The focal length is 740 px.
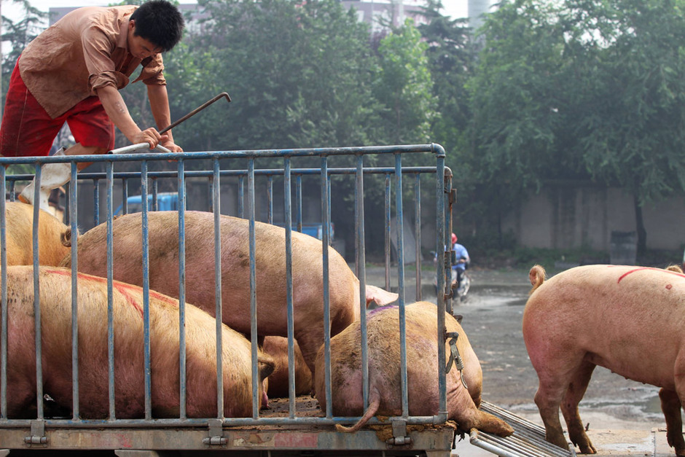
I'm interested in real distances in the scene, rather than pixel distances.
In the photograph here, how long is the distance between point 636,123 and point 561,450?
20.0 m

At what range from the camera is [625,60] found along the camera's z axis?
22.1 metres

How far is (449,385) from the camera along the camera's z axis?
119 inches

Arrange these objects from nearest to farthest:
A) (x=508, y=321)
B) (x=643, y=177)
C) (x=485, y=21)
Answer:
(x=508, y=321)
(x=643, y=177)
(x=485, y=21)

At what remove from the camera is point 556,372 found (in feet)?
14.3

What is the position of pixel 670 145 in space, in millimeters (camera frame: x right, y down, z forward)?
(9608, -2437, 21828)

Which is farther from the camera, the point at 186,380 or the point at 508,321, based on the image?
the point at 508,321

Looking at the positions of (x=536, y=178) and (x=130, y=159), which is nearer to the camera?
(x=130, y=159)

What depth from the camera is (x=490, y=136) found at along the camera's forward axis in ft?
78.4

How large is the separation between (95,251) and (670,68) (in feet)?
69.7

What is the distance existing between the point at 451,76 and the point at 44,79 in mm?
26291

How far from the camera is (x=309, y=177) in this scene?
74.2 ft

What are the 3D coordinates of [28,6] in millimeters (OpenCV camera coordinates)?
(-10407, -7373, 24688)

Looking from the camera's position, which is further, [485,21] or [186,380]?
[485,21]

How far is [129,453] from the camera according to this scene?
276 cm

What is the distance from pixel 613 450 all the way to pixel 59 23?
422cm

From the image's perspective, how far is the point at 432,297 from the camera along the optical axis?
620 inches

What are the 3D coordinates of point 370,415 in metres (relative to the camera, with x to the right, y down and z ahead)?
(0.10, 0.68, 2.71)

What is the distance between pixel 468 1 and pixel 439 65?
50.4 feet

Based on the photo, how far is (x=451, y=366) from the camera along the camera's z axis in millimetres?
2873

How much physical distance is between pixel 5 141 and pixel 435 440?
113 inches

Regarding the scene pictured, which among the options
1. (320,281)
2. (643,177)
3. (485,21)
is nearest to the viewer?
(320,281)

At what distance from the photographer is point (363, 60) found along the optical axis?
1019 inches
